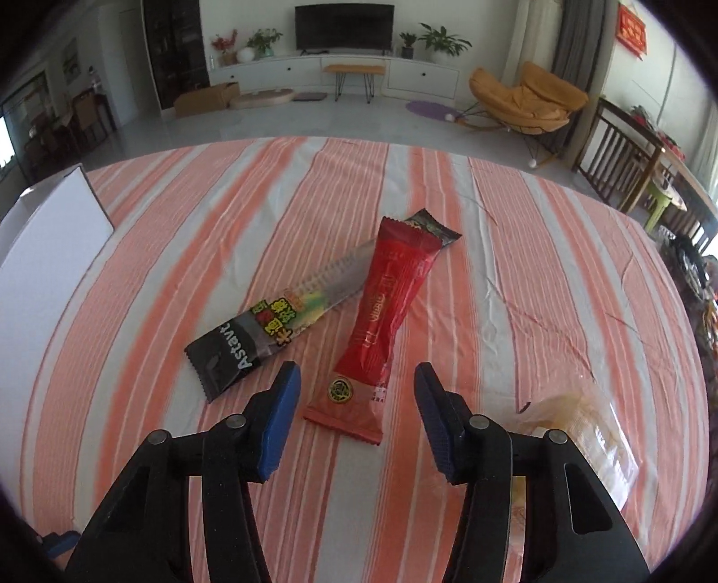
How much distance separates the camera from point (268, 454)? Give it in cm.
Roughly 7 centimetres
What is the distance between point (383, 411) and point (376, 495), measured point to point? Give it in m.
Roughly 0.05 metres
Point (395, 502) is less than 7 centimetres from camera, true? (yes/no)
No
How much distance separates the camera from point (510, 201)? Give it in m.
Roughly 0.26 metres
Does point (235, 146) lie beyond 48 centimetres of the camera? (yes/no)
No
